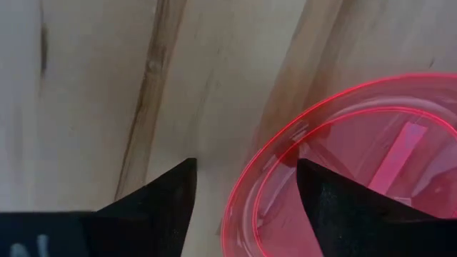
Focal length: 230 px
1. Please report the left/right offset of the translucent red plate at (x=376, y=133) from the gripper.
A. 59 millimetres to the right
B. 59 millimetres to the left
A. 59 millimetres to the right
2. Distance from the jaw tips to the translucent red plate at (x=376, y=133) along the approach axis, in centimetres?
0.6 centimetres
